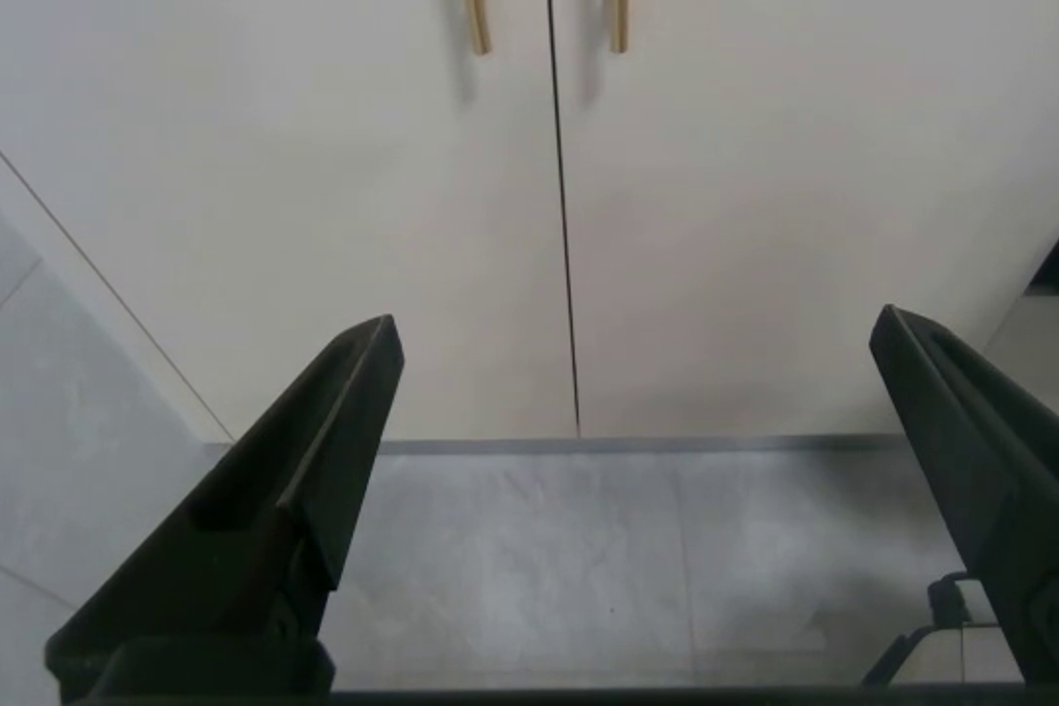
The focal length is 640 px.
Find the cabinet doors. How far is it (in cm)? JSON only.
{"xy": [555, 236], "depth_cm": 48.6}
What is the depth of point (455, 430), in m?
0.68
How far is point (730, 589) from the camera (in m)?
0.70
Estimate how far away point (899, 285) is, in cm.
52.9
